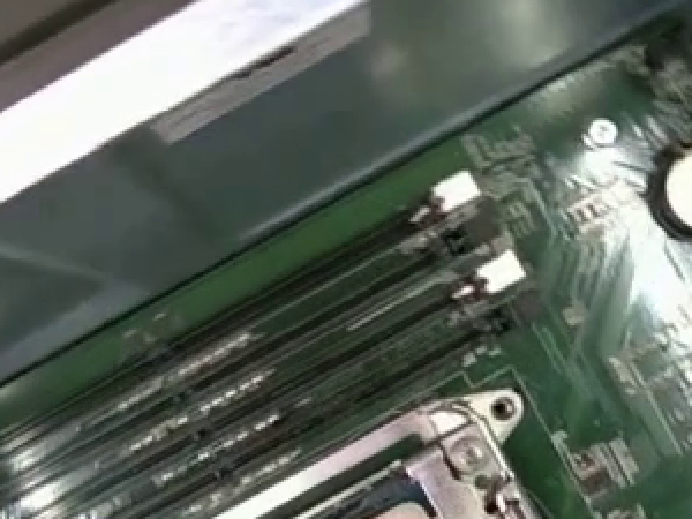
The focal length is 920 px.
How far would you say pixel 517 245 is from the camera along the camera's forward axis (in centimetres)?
22.3

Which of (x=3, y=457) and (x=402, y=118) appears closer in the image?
(x=402, y=118)

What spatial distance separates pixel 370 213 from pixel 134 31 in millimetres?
150

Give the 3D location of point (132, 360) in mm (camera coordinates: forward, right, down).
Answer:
(218, -52, 25)

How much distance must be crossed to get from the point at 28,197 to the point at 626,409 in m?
0.177

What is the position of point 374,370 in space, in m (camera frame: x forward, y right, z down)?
(0.217, 0.007, 0.026)

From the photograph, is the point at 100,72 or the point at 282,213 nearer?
the point at 100,72

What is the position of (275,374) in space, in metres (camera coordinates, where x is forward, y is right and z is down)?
(0.217, -0.017, 0.028)

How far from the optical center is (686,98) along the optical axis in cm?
22.7

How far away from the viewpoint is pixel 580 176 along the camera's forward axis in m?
0.225

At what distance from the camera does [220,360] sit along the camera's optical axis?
0.217 metres

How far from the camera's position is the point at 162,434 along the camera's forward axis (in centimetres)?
21.6

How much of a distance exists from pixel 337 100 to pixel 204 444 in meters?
0.102

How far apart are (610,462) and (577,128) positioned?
3.16 inches

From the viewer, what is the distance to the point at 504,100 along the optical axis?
22.2 centimetres

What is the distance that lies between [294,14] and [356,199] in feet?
0.483

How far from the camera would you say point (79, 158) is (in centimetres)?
7.3

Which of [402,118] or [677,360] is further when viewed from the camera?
[677,360]

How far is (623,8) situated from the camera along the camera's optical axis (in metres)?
0.199

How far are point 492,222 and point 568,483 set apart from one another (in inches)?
2.58

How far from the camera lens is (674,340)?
0.727 feet

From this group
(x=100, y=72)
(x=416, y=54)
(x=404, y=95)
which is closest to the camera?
(x=100, y=72)

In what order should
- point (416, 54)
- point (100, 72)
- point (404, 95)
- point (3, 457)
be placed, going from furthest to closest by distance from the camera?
1. point (3, 457)
2. point (404, 95)
3. point (416, 54)
4. point (100, 72)
